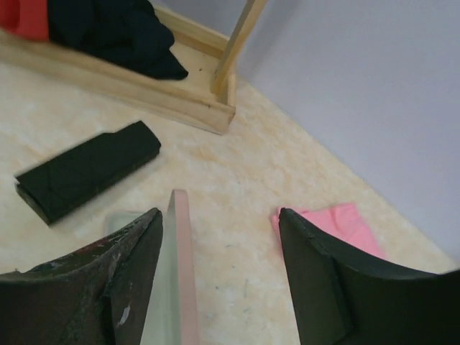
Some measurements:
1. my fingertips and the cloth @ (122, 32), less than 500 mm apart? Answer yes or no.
Yes.
